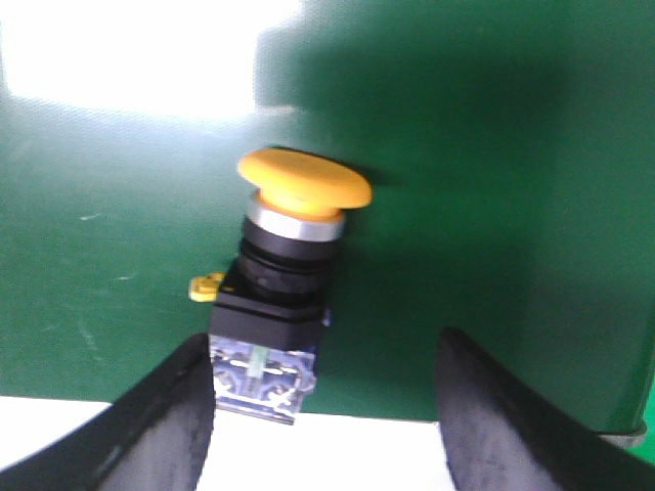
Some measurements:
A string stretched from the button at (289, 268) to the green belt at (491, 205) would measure 7.0 cm.
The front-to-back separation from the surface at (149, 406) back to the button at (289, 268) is 6.9 cm.
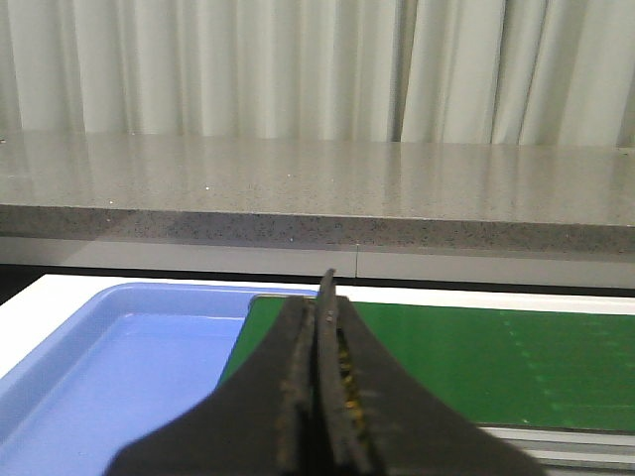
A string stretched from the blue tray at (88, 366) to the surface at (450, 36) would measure 102.1 cm.
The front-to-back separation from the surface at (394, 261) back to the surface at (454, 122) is 55.5 cm.
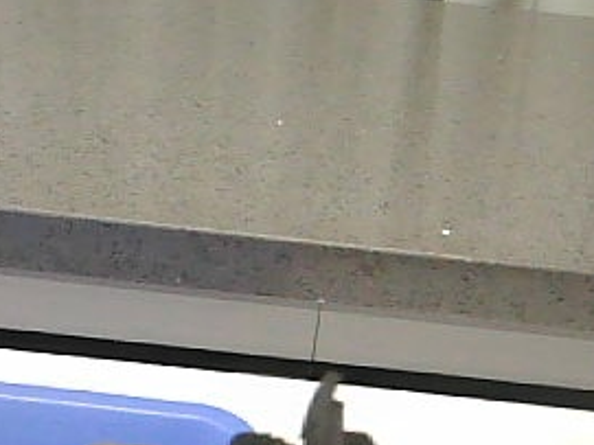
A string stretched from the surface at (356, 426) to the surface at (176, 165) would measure 20.9 cm.
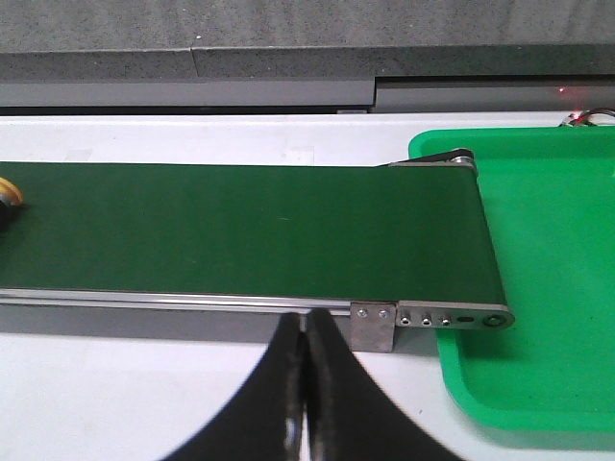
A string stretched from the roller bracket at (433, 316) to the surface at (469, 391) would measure 5.6 cm.
